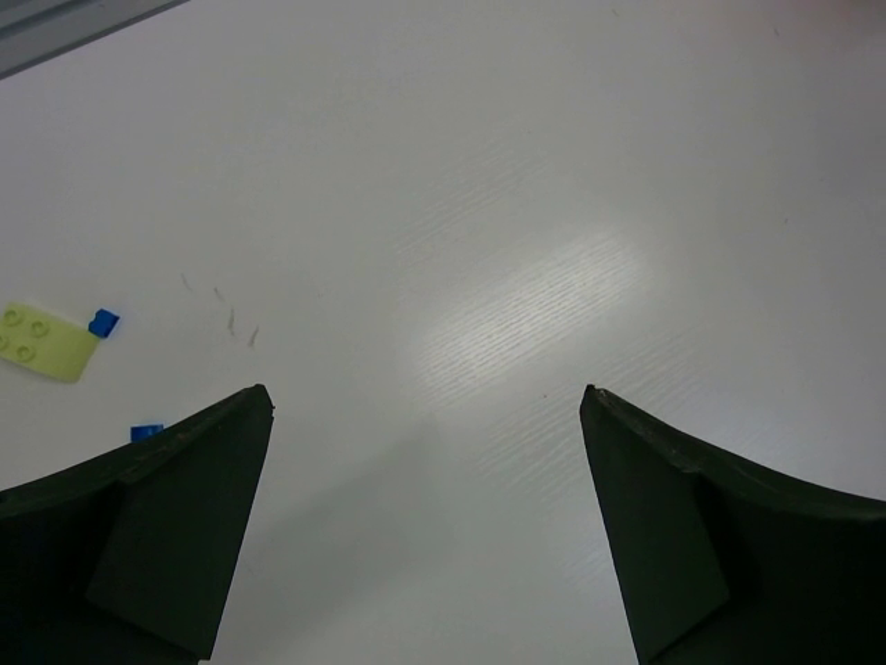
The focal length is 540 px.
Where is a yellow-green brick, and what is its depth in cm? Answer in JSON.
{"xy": [38, 340], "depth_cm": 31.7}
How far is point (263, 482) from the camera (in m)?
0.338
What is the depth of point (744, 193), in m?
0.405
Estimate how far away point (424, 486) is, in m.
0.349
